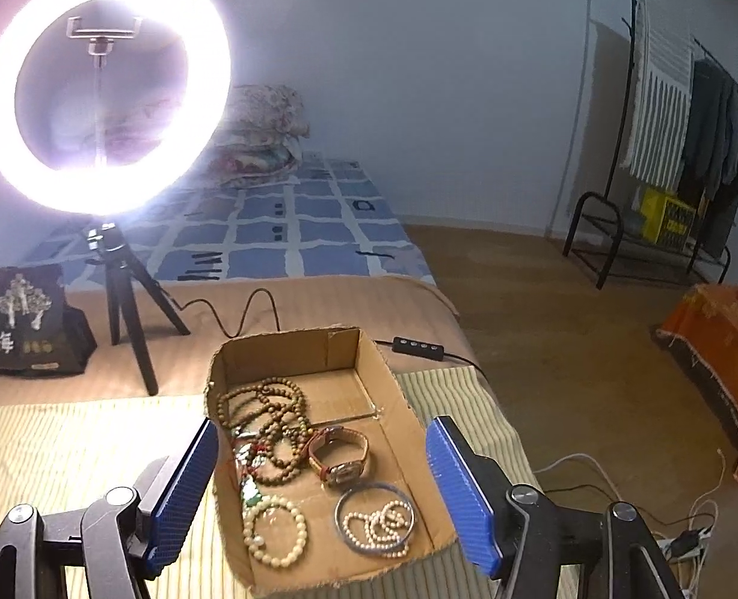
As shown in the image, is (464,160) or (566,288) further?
(464,160)

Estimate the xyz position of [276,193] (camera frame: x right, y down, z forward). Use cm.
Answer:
(-26.7, -32.1, 105.0)

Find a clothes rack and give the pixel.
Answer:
[621,131]

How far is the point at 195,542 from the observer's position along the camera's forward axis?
9.43 inches

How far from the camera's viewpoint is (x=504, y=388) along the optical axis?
91.4 centimetres

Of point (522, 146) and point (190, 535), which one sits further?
point (522, 146)

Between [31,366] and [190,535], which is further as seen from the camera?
[31,366]

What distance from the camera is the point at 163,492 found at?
6.7 centimetres

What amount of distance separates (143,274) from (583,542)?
18.28 inches

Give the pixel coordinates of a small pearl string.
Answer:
(387, 524)

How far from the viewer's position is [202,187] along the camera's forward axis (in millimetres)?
1050

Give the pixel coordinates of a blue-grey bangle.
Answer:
(351, 533)

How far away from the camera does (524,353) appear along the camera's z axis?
1.045m

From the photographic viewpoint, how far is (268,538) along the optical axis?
9.97 inches

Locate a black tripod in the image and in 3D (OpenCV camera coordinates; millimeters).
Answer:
(129, 322), at (-272, 23, 359)

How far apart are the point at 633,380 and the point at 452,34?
154.1 cm

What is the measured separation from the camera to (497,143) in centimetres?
164.0

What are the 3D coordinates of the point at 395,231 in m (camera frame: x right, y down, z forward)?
(0.065, -0.165, 0.885)

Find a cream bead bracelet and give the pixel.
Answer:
[274,530]

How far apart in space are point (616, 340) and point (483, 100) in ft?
3.892

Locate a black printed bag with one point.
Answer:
[20, 325]

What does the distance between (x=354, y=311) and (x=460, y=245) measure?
1209mm

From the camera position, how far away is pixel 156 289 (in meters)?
0.411
